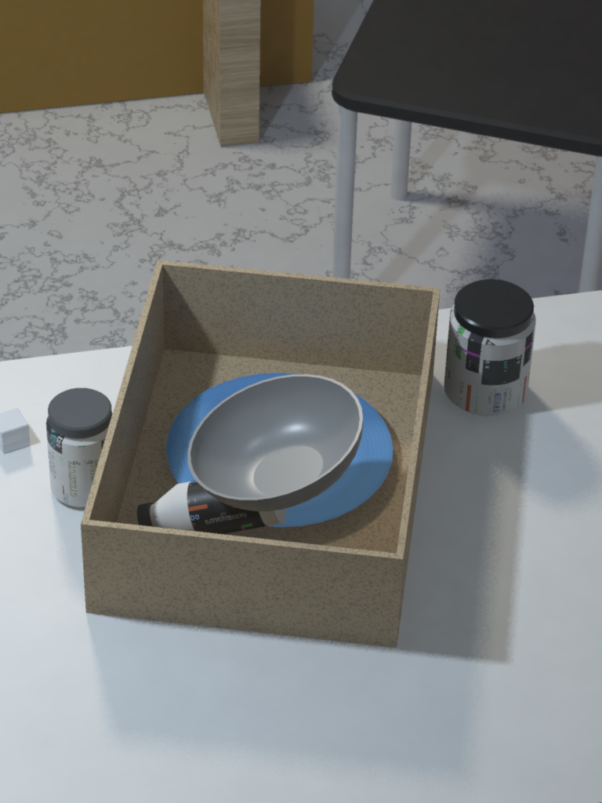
Is the point at column 307, row 353 nearer the camera than the point at column 99, row 693, or is it the reverse? Answer: The point at column 99, row 693, it seems.
the depth at the cube at column 13, row 430? Use m. Roughly is fine. Answer: The camera is 2.3 m from the cube at column 13, row 430.
Find the real distance, not the image one, between the jar at column 490, row 347 and the point at column 287, row 457. Use m. Roughly is fine. Answer: About 0.3 m apart.
Find the depth of the point at column 287, row 457. Use m. Roughly is fine. Answer: Its depth is about 2.2 m.
dist the cube at column 13, row 430 to the bowl at column 277, row 442? Use m. Roughly is fine. Answer: Around 0.3 m.
